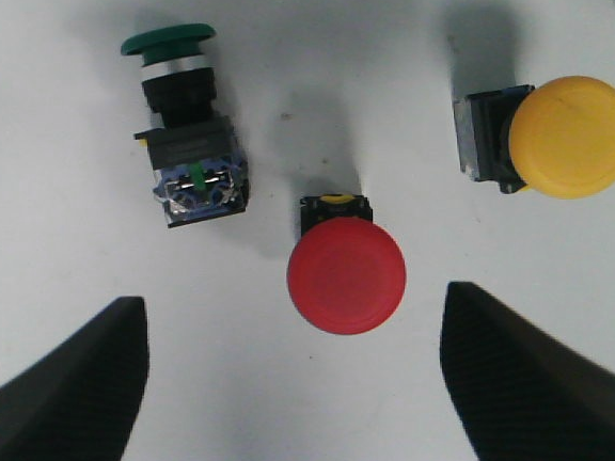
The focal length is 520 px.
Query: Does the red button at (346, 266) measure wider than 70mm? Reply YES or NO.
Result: NO
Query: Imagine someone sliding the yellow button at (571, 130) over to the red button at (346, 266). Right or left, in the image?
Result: left
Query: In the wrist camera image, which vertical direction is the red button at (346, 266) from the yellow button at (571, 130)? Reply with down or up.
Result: down
